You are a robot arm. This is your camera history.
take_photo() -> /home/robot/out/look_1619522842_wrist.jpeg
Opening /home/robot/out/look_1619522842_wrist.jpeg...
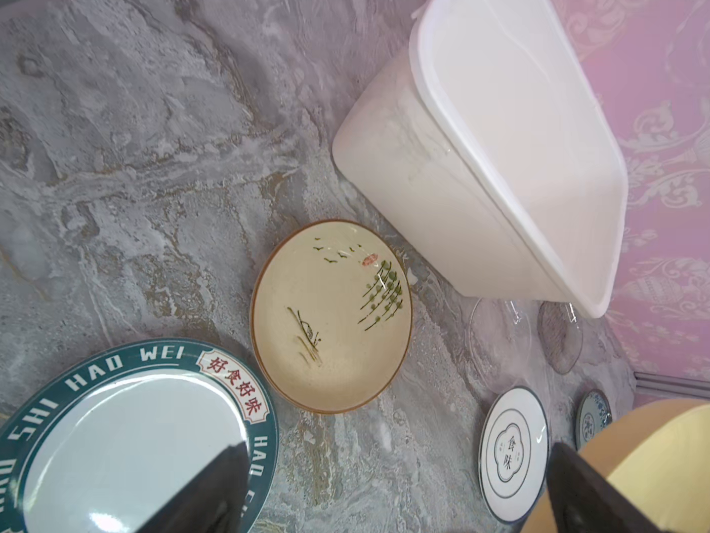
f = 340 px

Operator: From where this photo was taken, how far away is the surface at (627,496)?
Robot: 214 mm
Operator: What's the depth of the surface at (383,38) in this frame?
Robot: 447 mm
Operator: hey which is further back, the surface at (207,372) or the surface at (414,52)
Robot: the surface at (207,372)
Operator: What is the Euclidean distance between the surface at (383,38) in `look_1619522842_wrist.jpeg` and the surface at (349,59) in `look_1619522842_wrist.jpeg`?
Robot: 70 mm
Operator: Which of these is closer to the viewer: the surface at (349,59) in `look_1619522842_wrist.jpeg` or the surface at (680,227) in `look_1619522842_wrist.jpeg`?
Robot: the surface at (349,59) in `look_1619522842_wrist.jpeg`
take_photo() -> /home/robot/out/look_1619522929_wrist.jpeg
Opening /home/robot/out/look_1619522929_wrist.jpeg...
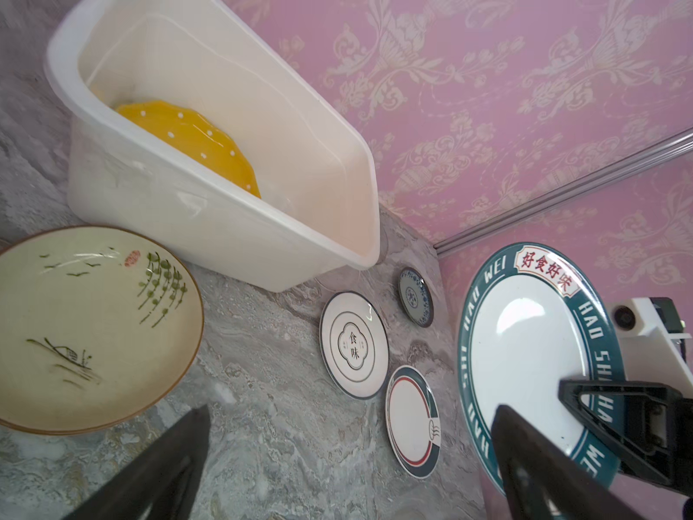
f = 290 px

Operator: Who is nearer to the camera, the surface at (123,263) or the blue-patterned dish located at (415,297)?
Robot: the surface at (123,263)
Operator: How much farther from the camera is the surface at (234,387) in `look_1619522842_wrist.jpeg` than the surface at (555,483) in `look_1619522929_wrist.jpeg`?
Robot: 242 mm
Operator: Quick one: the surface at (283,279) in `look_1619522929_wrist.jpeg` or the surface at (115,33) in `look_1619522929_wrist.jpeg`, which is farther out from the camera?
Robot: the surface at (283,279) in `look_1619522929_wrist.jpeg`
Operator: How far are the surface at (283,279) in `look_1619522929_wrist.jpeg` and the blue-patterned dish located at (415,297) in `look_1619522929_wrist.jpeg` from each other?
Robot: 453 mm
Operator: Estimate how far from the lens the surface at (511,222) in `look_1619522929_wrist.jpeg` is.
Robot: 882 mm
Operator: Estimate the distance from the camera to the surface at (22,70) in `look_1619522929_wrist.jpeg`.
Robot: 325 mm
